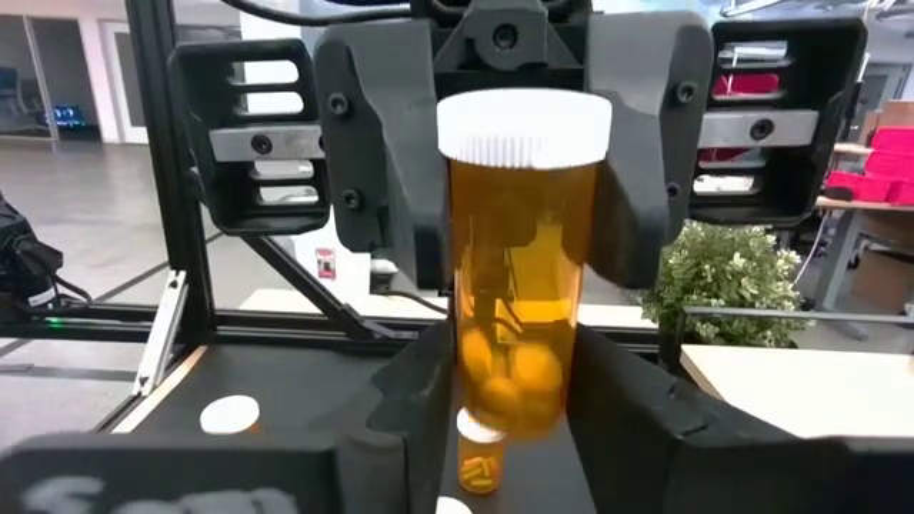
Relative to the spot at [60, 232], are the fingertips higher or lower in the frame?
lower
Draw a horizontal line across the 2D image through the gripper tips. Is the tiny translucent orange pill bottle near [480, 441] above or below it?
below
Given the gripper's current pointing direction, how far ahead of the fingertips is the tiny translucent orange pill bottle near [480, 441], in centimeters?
21.3
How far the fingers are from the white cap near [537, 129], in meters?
0.057
